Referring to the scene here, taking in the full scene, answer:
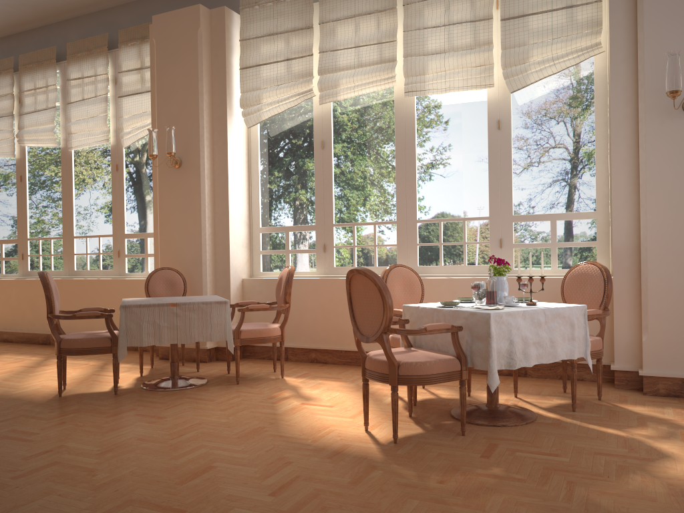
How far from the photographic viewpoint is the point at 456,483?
255 centimetres

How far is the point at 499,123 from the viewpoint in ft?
16.3

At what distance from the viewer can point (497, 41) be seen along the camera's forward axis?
16.3 ft

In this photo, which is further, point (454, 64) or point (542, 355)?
point (454, 64)

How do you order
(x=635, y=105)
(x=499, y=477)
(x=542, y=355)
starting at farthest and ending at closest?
(x=635, y=105), (x=542, y=355), (x=499, y=477)

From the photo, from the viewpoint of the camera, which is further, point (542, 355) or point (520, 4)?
point (520, 4)

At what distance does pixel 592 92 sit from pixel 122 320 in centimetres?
397

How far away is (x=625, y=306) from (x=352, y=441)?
235 centimetres

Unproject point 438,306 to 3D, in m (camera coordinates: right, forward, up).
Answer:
(0.57, 3.50, -0.25)

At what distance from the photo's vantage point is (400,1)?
5.33 metres

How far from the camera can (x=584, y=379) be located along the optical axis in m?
4.56

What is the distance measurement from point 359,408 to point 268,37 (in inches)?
146

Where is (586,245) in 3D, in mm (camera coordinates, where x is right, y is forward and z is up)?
(1931, 4686, 144)

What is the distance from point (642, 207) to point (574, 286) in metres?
0.70

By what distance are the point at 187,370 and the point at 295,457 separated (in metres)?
2.68

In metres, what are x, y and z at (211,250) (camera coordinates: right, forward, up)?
(-1.28, 5.79, 0.13)

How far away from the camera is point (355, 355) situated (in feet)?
17.7

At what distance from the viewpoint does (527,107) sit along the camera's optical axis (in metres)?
4.88

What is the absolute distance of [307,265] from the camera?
19.0 feet

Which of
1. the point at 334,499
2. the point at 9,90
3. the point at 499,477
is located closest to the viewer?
the point at 334,499

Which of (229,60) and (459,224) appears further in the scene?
(229,60)

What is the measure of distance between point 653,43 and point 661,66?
0.56 feet

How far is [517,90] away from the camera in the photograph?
4710 mm
